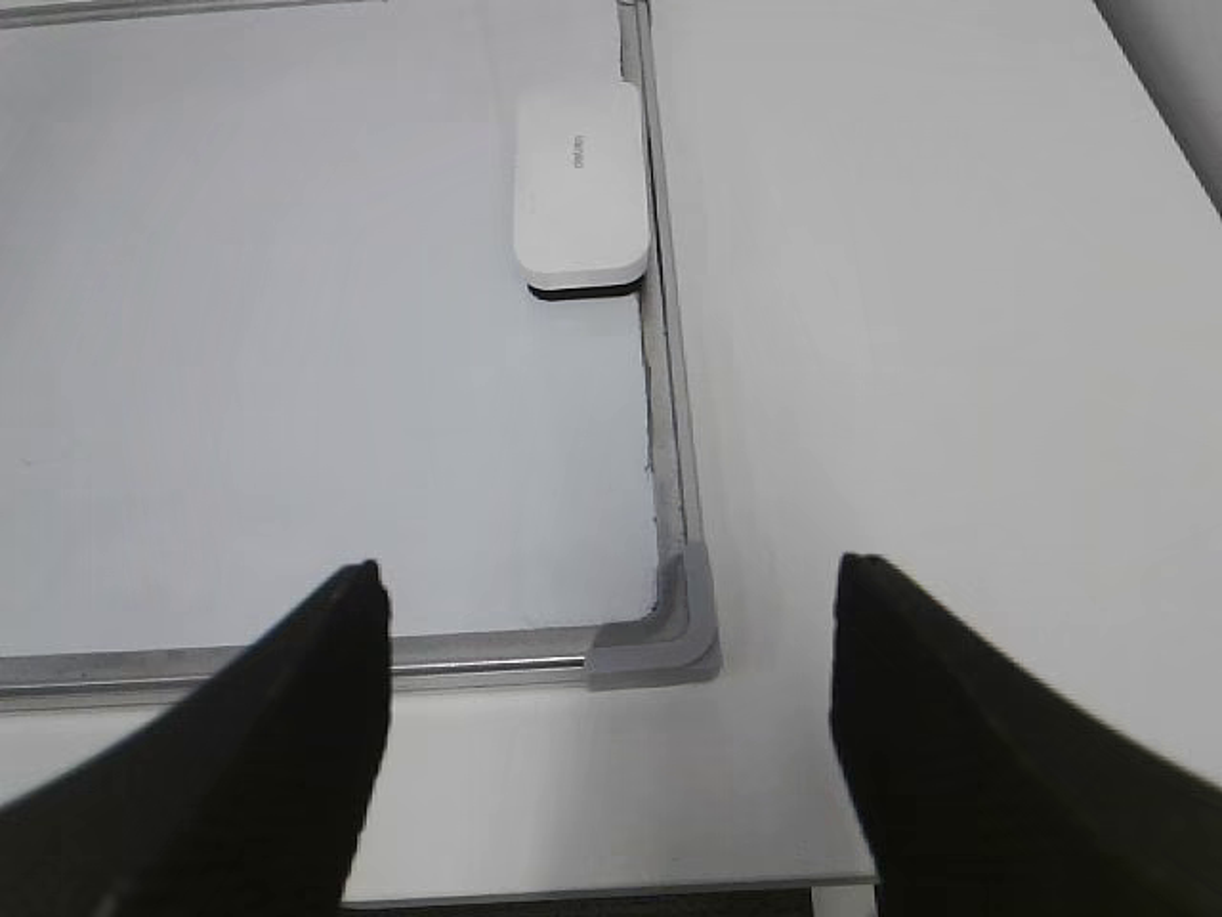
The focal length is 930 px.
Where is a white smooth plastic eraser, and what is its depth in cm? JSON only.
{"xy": [579, 170], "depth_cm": 47.1}
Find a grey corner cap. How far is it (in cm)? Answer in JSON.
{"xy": [669, 648], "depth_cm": 32.5}
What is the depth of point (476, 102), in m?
0.518
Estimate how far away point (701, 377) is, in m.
0.408
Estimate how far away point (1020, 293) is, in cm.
42.2
